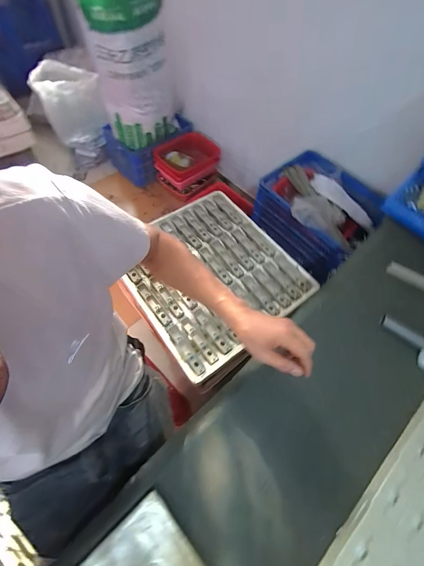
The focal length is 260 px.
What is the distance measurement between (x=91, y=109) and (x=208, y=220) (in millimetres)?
1141

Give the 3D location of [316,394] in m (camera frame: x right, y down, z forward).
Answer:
(0.205, 0.218, 0.517)

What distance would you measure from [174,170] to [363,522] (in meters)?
1.63

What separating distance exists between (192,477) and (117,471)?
178 millimetres

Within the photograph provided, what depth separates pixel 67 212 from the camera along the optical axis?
24.1 centimetres

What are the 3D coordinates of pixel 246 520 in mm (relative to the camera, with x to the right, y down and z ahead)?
(53, 360, 400)

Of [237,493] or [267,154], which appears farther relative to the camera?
[267,154]

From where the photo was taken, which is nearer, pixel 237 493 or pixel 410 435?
pixel 237 493

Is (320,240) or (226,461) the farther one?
(320,240)

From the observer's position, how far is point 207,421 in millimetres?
451

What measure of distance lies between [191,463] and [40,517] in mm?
312

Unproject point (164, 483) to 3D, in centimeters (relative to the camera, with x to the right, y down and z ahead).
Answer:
(-7.4, 31.7, 41.6)

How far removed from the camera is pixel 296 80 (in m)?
1.22

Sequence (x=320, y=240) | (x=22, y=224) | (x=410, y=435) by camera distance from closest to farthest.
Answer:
(x=22, y=224)
(x=410, y=435)
(x=320, y=240)

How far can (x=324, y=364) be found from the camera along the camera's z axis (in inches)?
21.05

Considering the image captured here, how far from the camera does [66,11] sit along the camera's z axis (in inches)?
73.18

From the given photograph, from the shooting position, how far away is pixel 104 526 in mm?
389

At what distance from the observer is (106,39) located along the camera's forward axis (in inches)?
44.07

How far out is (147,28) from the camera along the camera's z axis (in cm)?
108.3

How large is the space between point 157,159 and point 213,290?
1.38 m

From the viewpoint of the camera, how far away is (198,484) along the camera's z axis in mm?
414

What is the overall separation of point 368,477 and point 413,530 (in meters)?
0.08

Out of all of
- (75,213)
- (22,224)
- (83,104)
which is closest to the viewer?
(22,224)
